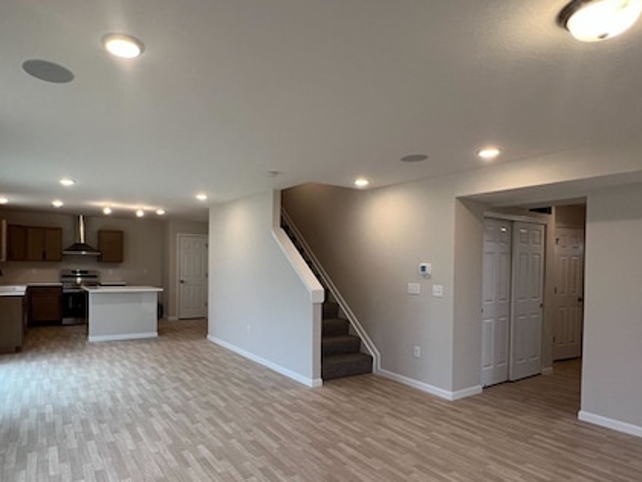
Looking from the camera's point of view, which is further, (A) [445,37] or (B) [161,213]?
(B) [161,213]

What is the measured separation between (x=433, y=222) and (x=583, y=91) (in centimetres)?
234

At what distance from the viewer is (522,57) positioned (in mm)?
2069

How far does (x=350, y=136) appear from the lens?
3206mm

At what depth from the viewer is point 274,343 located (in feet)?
17.6

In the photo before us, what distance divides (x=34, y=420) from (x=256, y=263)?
3312 millimetres

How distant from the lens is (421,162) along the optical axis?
4052 millimetres

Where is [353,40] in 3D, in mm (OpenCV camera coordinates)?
(121, -855, 1832)

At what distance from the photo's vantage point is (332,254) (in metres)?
6.22

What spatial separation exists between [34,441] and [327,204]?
4.74 m

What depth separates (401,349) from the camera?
200 inches

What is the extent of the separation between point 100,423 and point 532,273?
5368 millimetres

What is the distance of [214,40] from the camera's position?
176cm

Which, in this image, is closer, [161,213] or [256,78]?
[256,78]

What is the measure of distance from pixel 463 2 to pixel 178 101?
62.4 inches

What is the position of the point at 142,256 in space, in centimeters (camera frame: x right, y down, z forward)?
(-451, 40, 950)

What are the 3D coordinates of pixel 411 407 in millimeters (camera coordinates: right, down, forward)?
(882, 1695, 4092)

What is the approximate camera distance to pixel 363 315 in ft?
18.5

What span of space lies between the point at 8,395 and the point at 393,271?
4.58 m

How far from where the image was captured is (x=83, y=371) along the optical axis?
4674 millimetres

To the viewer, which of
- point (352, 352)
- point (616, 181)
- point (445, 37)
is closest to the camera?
point (445, 37)

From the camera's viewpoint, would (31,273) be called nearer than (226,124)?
No

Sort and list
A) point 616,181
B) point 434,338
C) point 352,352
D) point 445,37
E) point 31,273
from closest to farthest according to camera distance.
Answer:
point 445,37, point 616,181, point 434,338, point 352,352, point 31,273
